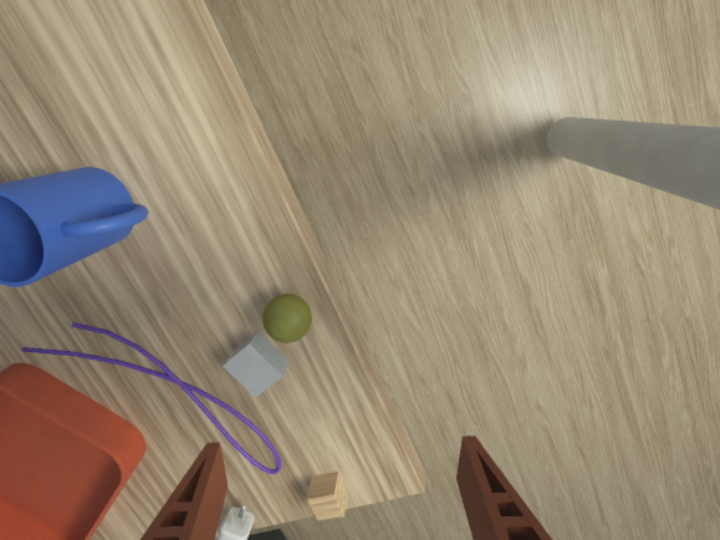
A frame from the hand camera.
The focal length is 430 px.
real distance the ball near (286, 317) to the cube near (327, 495) - 18.9 centimetres
range to the ball near (286, 317) - 33.0 centimetres
line length the block near (256, 363) to the mug near (54, 212) - 18.4 centimetres
